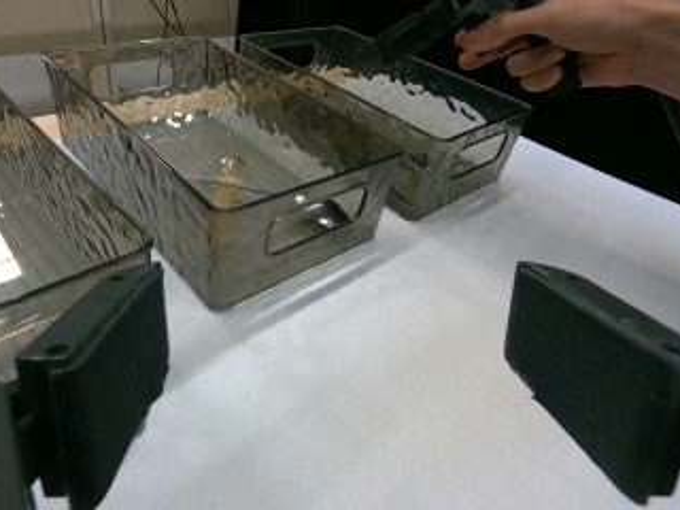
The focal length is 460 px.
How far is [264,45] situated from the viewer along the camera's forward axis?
1.624 feet

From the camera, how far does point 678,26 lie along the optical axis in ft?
1.00

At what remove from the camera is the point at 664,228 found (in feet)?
1.56

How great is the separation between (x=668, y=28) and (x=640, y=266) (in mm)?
191

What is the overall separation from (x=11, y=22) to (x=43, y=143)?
844mm

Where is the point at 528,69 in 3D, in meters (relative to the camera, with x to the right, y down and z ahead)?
(0.139, -0.139, 0.355)

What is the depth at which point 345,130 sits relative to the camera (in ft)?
1.16

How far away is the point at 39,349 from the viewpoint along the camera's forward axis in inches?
2.36

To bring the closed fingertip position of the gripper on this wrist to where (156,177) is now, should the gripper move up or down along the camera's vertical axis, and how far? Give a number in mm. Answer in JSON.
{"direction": "up", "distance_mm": 54}

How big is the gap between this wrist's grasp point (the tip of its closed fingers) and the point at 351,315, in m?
0.19

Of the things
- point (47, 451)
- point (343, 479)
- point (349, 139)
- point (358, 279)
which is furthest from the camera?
point (349, 139)

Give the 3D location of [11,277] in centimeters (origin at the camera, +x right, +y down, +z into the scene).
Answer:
(-19.9, 1.4, 26.2)

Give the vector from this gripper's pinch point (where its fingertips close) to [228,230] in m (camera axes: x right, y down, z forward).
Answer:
(-0.059, -0.020, 0.123)

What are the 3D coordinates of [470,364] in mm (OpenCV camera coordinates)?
(78, 66, 287)

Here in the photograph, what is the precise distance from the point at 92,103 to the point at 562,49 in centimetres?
33.2

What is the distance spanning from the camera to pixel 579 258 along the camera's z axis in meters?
0.40

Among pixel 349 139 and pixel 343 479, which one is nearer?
pixel 343 479

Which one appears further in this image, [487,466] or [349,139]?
[349,139]

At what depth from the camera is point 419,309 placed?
0.32 m

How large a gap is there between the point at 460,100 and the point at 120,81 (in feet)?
1.10

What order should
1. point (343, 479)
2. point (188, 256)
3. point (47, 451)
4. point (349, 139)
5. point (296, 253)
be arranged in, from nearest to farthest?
point (47, 451) → point (343, 479) → point (188, 256) → point (296, 253) → point (349, 139)

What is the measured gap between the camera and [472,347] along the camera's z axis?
0.30 meters

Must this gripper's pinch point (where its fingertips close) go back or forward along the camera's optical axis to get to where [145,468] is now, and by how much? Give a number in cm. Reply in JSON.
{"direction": "forward", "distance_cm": 8.4}

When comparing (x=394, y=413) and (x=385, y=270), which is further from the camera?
(x=385, y=270)

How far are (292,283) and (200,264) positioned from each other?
6.9 centimetres

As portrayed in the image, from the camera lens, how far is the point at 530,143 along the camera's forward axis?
58.7 centimetres

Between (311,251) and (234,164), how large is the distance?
0.14 metres
